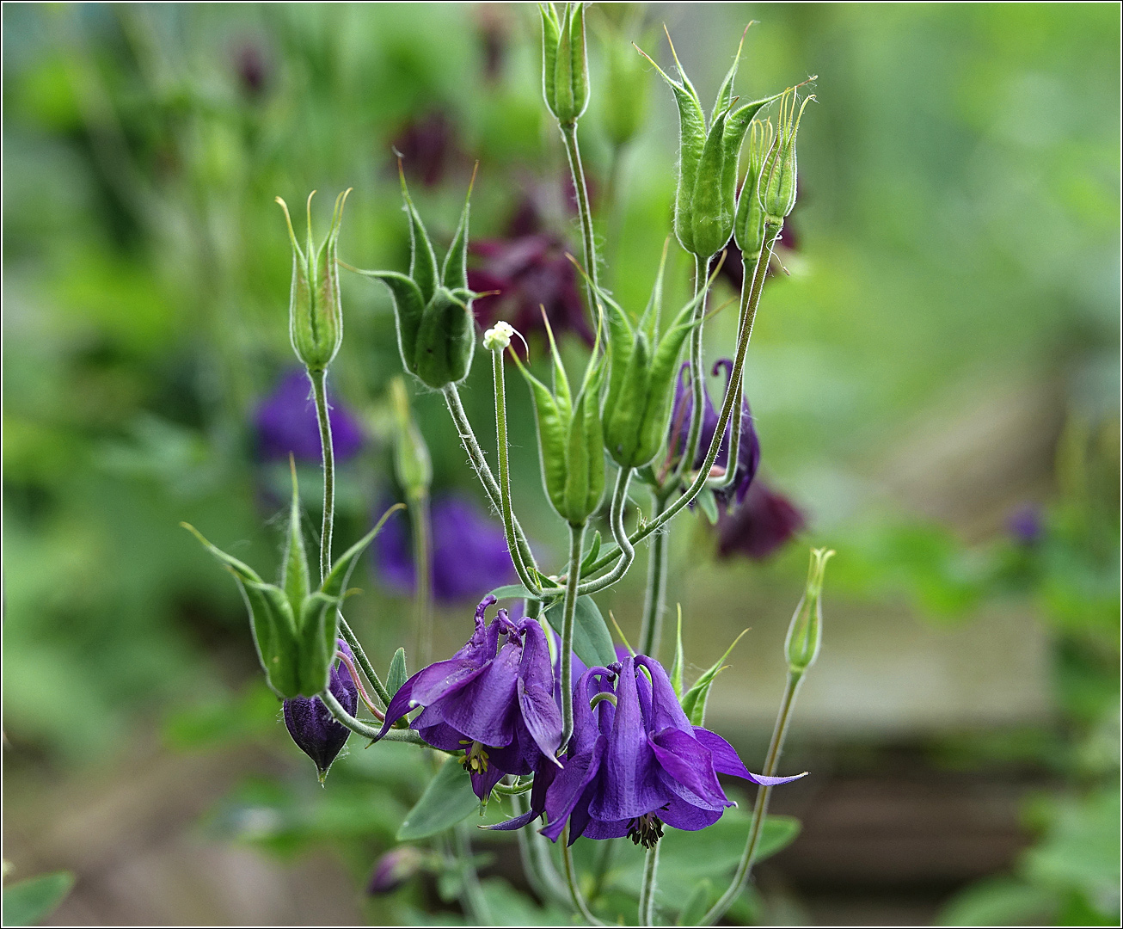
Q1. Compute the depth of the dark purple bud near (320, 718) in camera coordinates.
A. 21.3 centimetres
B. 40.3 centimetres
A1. A

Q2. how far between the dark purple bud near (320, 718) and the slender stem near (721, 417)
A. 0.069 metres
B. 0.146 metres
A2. A

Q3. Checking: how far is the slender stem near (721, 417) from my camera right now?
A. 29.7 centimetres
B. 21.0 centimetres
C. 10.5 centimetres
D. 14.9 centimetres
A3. B

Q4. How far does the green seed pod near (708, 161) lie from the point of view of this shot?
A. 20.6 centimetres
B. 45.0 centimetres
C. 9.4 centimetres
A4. A

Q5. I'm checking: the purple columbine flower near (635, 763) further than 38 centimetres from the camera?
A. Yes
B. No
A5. B

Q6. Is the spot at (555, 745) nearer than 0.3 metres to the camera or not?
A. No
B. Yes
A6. B

